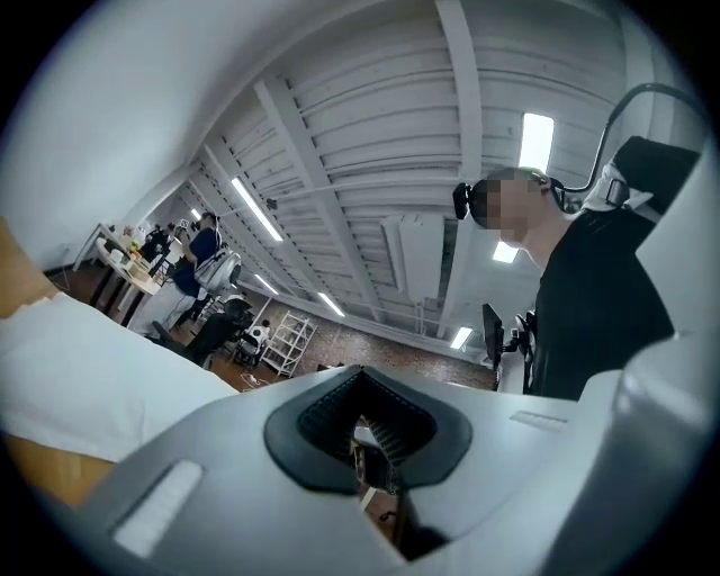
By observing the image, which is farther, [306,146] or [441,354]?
[441,354]

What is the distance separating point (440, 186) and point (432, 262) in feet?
3.01

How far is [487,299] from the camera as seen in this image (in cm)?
256.1

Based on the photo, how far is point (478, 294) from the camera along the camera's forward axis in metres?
2.56

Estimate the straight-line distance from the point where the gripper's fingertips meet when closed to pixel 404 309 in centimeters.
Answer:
435.0

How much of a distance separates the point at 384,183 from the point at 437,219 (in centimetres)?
74.0

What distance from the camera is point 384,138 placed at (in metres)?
1.37

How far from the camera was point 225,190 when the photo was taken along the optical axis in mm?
3080

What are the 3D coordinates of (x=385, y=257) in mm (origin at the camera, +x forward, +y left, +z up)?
(2882, -481, 491)

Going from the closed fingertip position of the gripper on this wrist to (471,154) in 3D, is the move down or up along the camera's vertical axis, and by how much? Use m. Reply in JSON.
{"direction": "up", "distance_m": 1.049}

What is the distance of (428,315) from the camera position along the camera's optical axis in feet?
12.58

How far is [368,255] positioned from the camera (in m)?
3.06

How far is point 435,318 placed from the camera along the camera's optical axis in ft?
12.37

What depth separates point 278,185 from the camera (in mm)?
2432

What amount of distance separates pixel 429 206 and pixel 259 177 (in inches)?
109.85

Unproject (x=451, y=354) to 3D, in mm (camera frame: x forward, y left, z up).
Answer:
(4088, -2563, -1895)

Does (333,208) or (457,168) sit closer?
(457,168)

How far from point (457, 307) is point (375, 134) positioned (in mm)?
3235

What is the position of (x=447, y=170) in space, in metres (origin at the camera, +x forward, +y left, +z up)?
(1.376, -0.887, 1.138)

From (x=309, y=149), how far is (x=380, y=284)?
2.81 meters

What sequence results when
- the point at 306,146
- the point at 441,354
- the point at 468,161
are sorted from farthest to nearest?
the point at 441,354 → the point at 306,146 → the point at 468,161

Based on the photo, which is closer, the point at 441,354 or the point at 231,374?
the point at 231,374

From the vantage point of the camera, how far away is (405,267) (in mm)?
2357

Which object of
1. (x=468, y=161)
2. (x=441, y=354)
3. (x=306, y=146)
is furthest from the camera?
(x=441, y=354)

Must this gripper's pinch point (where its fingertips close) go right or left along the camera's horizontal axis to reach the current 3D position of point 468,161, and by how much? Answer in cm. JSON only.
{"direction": "right", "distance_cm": 85.8}

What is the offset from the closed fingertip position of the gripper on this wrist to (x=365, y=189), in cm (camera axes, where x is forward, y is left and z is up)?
(185.5, -8.9, 125.8)

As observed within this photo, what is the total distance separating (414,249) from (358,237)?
108.9 cm
